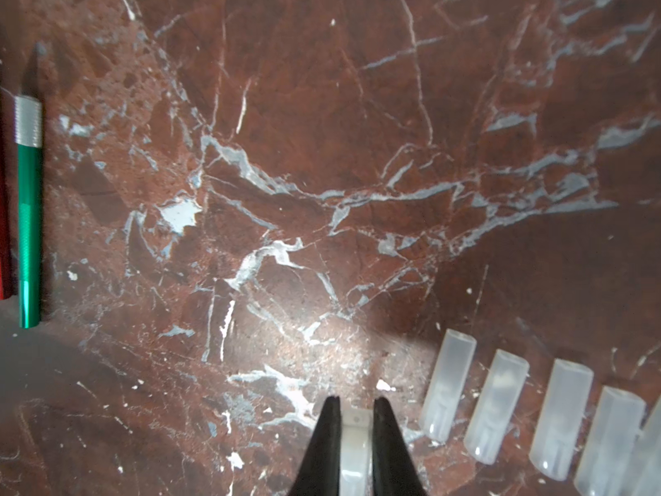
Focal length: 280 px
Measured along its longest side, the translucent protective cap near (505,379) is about 1.6 inches.
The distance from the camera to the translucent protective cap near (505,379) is 4.3 inches.
